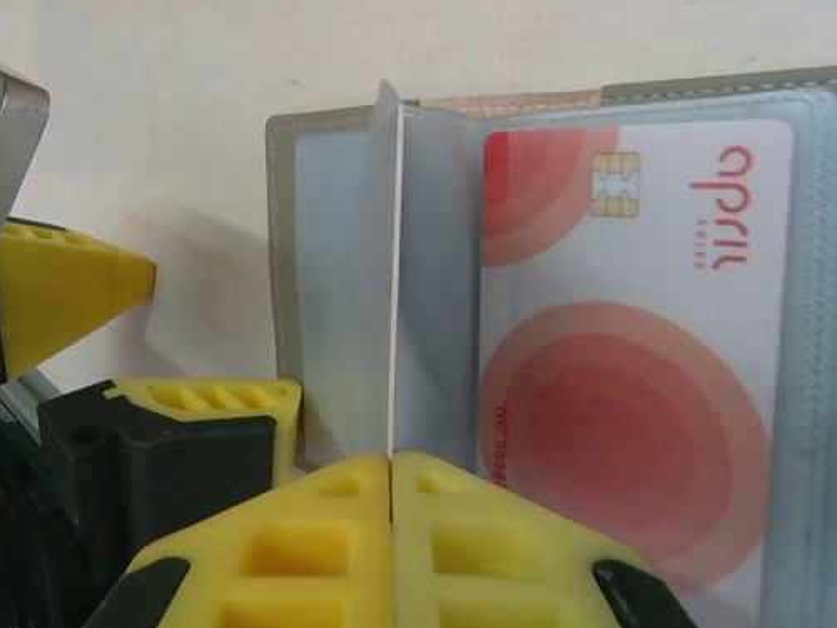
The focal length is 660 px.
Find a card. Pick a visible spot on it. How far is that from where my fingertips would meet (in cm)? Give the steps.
Where the fingertips would meet: pixel (392, 487), depth ≈ 9.4 cm
Card: pixel (637, 236), depth ≈ 11.4 cm
Forward = object depth - fingertip depth = 11.4 - 9.4 = 2.0 cm
Right of the fingertips ≈ 4.3 cm
Down from the fingertips ≈ -3.6 cm
Distance = √(forward² + right² + down²) = √(2.0² + 4.3² + (-3.6)²) = 6.0 cm
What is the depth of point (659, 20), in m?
0.119
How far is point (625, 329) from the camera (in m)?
0.117
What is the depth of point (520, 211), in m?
0.129
